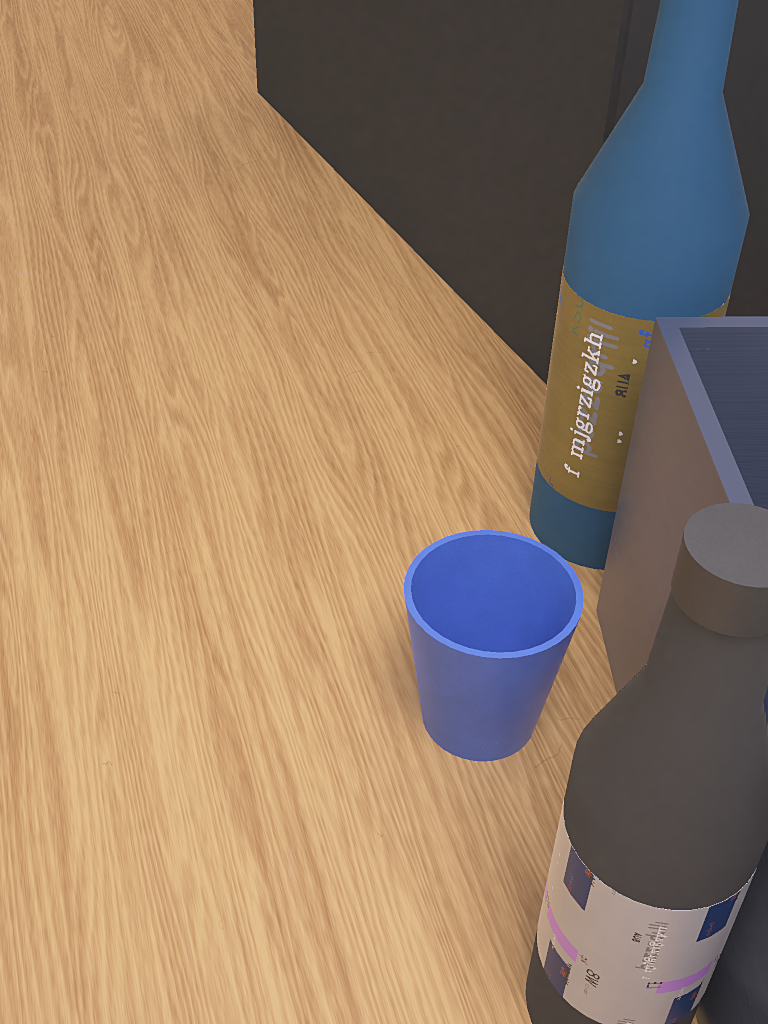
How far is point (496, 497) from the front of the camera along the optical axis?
2.138ft

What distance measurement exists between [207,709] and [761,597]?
1.041 ft

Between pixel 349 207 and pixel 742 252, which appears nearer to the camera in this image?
pixel 742 252

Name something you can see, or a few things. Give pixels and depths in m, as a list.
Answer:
- cup (488, 614): 0.533 m

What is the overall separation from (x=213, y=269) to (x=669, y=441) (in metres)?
0.459

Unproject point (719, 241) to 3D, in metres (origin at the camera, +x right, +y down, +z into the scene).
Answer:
(0.139, -0.112, 0.491)

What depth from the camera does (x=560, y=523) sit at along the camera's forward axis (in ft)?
1.981

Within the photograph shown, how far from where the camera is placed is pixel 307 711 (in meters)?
0.537

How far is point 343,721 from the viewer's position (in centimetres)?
53.3

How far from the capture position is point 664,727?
31.4cm

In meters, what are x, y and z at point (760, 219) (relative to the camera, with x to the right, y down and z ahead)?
(0.221, -0.171, 0.693)

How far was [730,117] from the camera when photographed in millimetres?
635

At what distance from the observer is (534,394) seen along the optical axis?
725 mm

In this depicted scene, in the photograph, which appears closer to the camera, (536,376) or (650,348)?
(650,348)

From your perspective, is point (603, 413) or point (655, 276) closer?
point (655, 276)

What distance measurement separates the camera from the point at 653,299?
1.655 feet

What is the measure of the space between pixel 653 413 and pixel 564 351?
8.1cm

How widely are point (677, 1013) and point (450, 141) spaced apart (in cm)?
55.1
